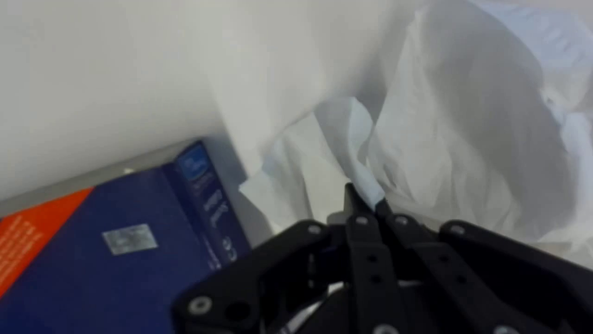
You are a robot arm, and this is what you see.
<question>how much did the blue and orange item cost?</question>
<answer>can't tell from the photo</answer>
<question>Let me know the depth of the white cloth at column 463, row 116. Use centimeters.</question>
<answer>16.3 cm.</answer>
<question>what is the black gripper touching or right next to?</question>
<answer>the crumpled white material</answer>
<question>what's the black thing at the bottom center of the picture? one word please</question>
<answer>gripper</answer>
